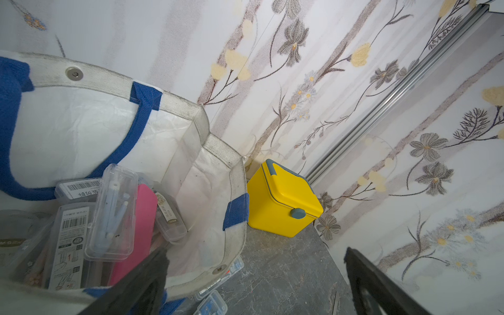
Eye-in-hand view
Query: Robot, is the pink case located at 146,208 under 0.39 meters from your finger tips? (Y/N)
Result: Y.
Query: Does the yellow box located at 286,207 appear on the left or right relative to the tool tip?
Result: right
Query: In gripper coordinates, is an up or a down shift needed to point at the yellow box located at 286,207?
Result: down
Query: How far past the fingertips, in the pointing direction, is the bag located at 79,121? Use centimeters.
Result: 16.4
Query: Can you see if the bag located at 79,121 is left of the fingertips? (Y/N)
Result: Y.
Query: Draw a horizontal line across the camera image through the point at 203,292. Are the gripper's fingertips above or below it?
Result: Above.
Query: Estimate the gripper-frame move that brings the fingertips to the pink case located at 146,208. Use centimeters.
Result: 18.0 to the left, then 11.3 down, then 15.8 forward
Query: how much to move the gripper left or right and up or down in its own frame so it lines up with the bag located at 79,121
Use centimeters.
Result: 23.3 to the left, then 2.1 up
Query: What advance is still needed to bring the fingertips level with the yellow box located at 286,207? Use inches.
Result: 12.2
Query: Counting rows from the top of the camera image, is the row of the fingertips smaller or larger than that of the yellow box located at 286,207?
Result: Larger.
